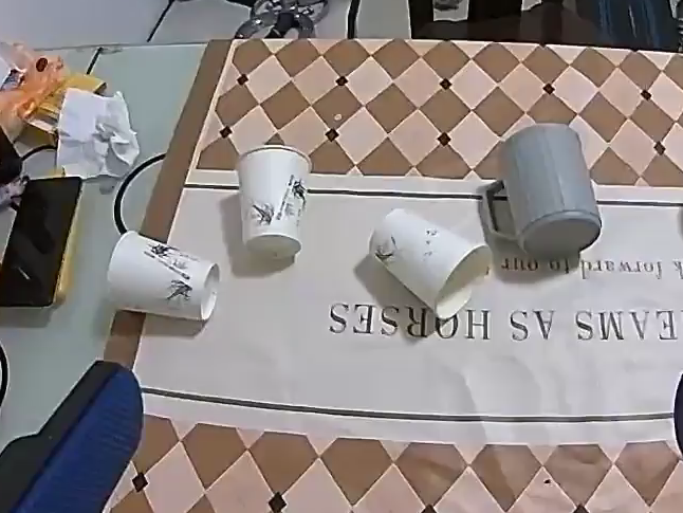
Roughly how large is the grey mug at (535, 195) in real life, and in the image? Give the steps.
Actual span ≈ 12.0 cm
Endpoints: (517, 132), (554, 258)
Span in the image = sqrt((554 - 517)^2 + (258 - 132)^2) = 131 px
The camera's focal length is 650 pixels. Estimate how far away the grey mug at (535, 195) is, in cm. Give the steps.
Distance = focal length * actual span / span in the image = 650 * 12.0 / 131 = 59.5 cm
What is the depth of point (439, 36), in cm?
131.7
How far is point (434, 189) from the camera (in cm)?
64.9
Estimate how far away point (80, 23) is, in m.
0.971
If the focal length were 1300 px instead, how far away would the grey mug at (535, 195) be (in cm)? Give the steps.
Distance = focal length * actual span / span in the image = 1300 * 12.0 / 131 = 119.1 cm
